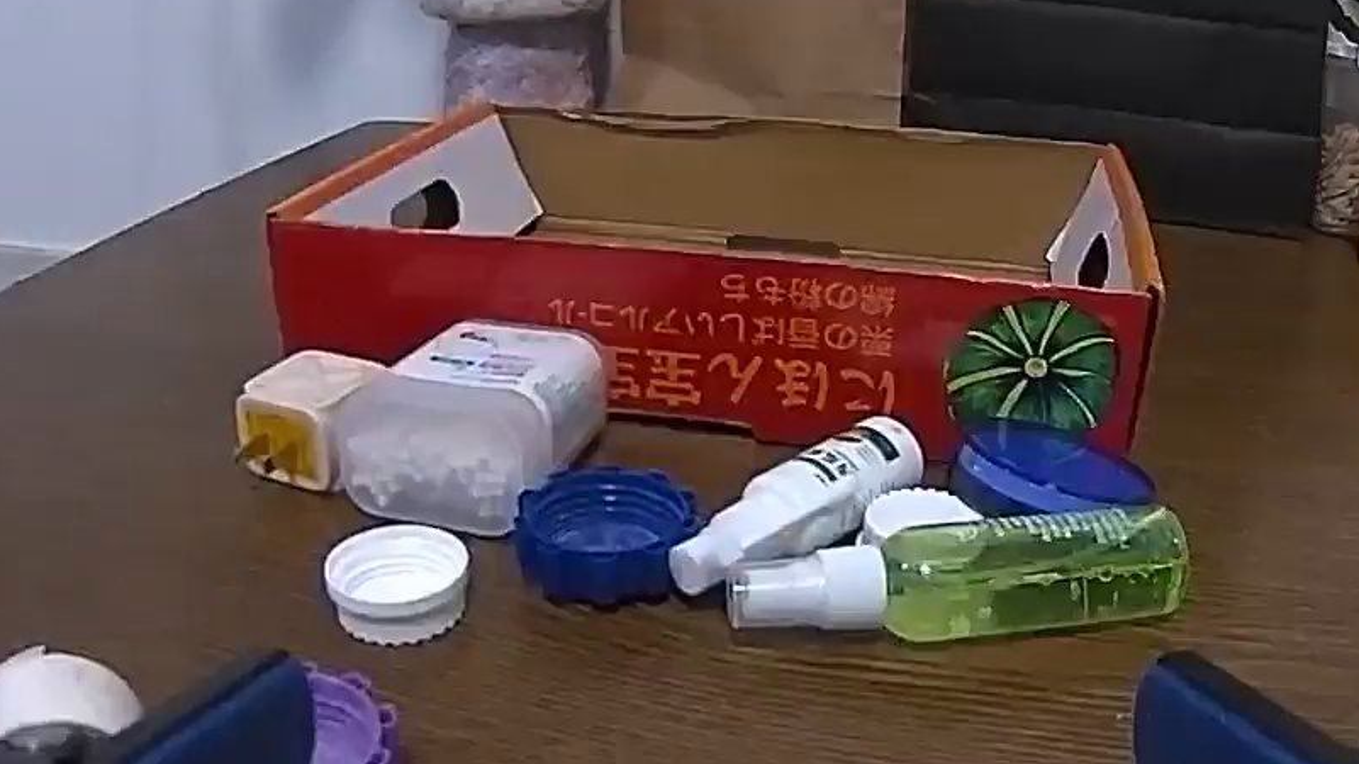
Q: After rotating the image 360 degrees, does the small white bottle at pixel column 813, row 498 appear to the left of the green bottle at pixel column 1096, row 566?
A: yes
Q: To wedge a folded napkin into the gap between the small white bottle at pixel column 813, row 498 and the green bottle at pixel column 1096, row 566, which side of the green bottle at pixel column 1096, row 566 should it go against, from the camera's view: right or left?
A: left
